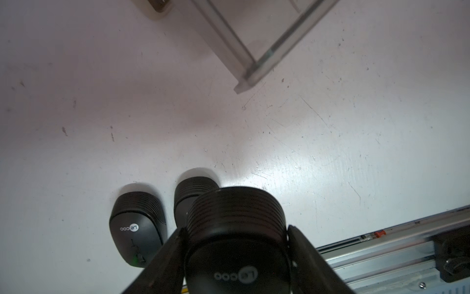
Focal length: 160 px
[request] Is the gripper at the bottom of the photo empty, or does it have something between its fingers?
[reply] The gripper has a dark object between its fingers.
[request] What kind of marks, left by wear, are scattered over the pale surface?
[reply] Scratches
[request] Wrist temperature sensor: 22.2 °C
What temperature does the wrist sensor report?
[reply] The wrist sensor reports 22.2 °C.
[request] Right or left: which way to slide the gripper toward the spot at pixel (193, 190)?
[reply] The answer is left.
[request] How far must you still advance to be level with the spot at pixel (193, 190)?
[reply] Approx. 8.4 cm.
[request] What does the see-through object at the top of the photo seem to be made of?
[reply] It seems to be made of clear plastic.
